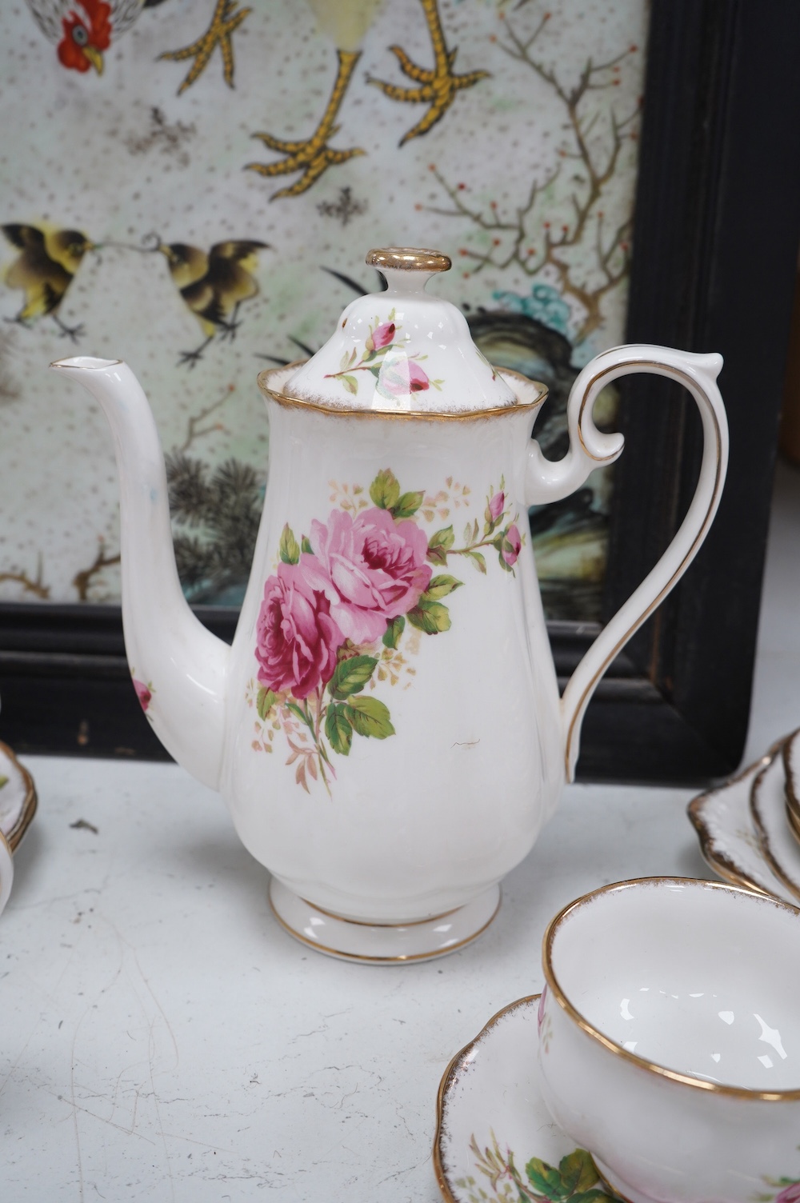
Q1. Compute the real length of the white porcelain coffee pot.
A1. about 9 inches

Q2. Report the point-to-point distance between the gold rimmed lid at (401, 350) and the white porcelain coffee pot at (385, 620).
A2. about 3 inches

Q3. What's your best estimate of how long the coffee pot spout is?
A3. about 6 inches

Q4. Range to the coffee pot spout?
A4. about 23 inches

